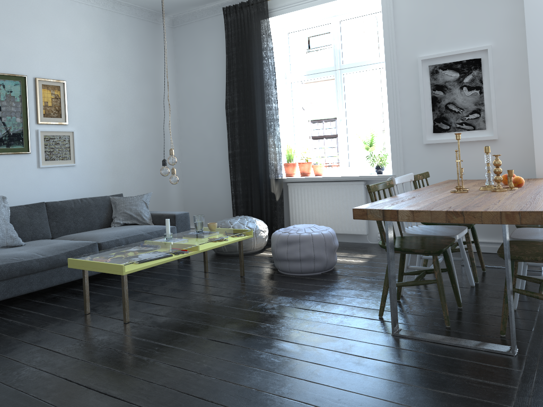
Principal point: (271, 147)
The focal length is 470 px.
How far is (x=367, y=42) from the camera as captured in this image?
561 cm

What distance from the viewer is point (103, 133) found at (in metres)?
5.66

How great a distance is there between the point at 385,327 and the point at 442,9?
3272 millimetres

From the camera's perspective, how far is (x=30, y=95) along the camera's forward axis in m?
4.94

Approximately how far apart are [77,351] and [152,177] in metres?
3.73

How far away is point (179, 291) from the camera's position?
3743 millimetres

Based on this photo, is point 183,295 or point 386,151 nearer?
point 183,295

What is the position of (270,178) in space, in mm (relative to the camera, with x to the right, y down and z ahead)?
(-10, 372, 5695)

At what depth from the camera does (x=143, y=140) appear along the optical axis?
243 inches

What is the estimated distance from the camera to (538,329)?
2551 millimetres

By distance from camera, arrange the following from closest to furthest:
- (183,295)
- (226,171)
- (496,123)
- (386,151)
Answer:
(183,295) < (496,123) < (386,151) < (226,171)

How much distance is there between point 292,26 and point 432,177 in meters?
2.75

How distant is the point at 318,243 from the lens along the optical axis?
400 centimetres

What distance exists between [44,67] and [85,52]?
0.56 metres

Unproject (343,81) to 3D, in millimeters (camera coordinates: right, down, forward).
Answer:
(898, -820, 5796)

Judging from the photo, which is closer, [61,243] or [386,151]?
[61,243]

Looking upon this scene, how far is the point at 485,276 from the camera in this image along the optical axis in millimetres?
3658

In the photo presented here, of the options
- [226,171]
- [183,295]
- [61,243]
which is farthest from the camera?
[226,171]

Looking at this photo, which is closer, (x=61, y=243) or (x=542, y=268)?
(x=542, y=268)

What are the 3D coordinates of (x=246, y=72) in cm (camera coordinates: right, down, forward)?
(-32, -94, 584)

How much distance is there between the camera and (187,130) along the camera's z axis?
6623mm

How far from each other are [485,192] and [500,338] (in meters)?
0.98

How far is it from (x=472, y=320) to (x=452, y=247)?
1.00m
